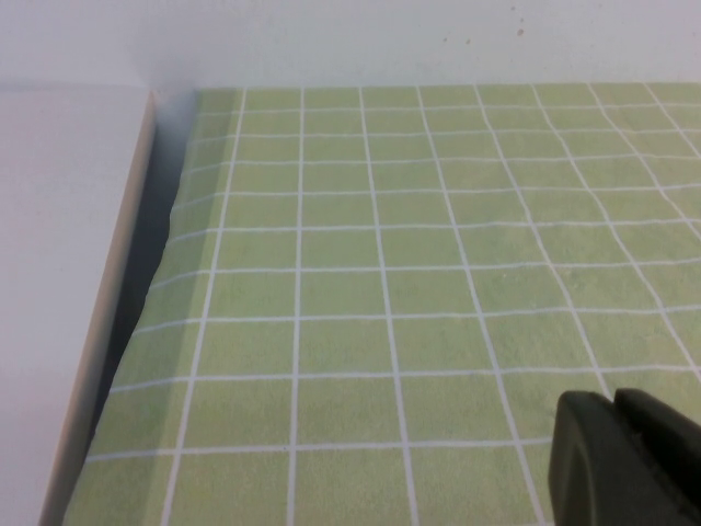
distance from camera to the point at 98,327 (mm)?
370
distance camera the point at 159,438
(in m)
0.300
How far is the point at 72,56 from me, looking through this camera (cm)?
56.8
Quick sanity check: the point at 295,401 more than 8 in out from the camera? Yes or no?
Yes.
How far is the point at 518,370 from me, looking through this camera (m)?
0.333
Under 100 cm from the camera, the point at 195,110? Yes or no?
Yes.
